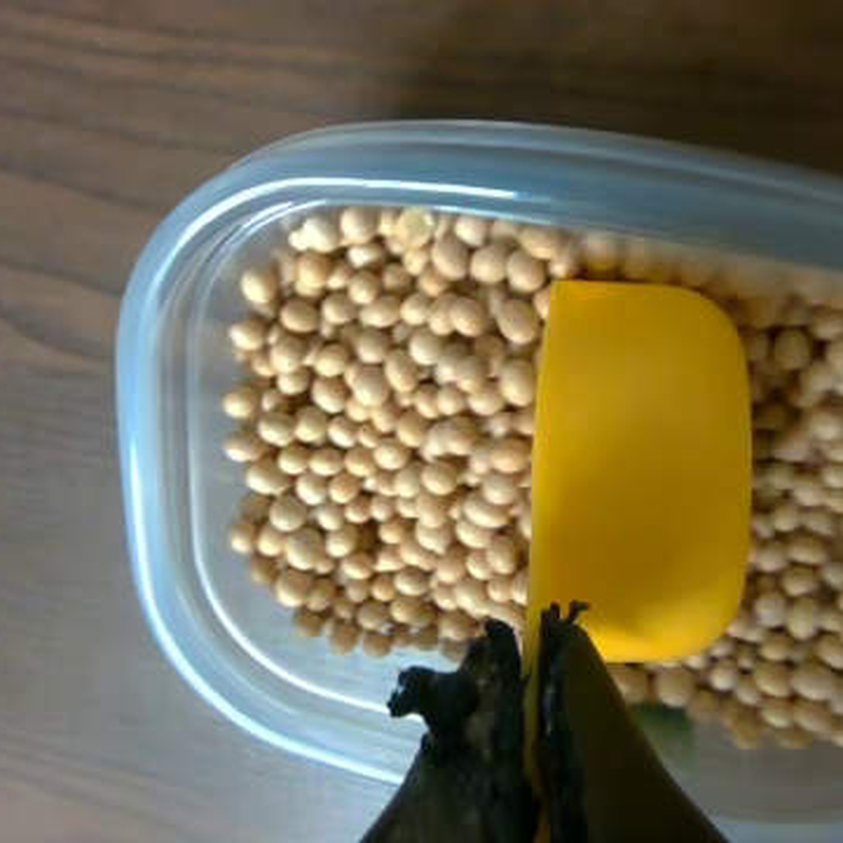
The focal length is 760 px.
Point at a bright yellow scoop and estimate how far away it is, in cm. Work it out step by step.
Pixel: (640, 417)
Edges: (634, 660), (650, 285)
Apparent size = sqrt((650 - 634)^2 + (660 - 285)^2) = 375 px
Actual size: about 5.9 cm
Distance = focal length * actual size / apparent size = 760 * 5.9 / 375 = 12.0 cm
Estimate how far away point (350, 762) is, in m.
0.147
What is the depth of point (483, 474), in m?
0.146
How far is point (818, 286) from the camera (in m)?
0.122
